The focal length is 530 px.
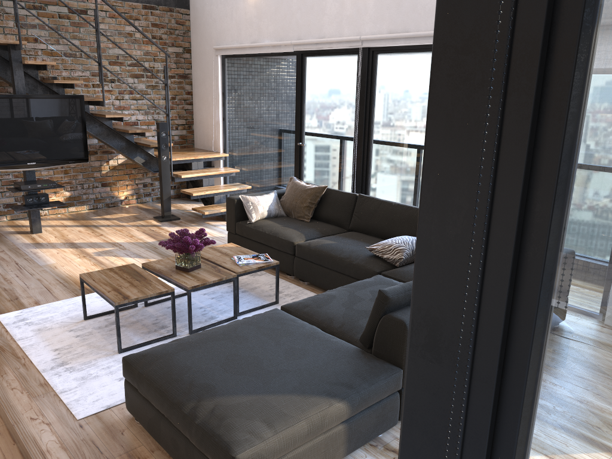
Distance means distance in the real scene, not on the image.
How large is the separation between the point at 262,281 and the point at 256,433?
261cm

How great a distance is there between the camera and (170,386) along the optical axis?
93.4 inches

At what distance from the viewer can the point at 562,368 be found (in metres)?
0.62

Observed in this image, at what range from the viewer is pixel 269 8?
6.19 meters

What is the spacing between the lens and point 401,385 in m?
2.61

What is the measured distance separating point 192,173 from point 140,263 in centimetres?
207

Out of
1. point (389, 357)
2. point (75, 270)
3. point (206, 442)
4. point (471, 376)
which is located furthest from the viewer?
point (75, 270)

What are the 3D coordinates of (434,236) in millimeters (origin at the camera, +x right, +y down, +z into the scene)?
(165, -2, 677)

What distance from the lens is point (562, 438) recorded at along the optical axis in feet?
2.09

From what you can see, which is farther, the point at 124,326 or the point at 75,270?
the point at 75,270

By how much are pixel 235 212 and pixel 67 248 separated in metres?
1.81

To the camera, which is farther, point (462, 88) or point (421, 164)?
point (421, 164)

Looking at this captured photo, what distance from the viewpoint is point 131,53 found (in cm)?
606

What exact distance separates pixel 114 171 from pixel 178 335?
4.30m

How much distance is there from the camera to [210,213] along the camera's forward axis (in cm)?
639

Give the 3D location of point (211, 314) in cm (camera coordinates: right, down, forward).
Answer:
(-70, 58, 396)

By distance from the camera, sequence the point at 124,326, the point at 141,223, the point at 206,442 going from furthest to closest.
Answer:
the point at 141,223 → the point at 124,326 → the point at 206,442

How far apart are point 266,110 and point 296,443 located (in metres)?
5.13

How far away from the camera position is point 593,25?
21.1 inches

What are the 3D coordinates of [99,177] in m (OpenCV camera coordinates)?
(-2.77, -0.80, 7.10)

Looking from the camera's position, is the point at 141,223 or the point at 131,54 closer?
the point at 131,54

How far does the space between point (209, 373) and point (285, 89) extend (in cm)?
455

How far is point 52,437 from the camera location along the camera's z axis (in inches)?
101
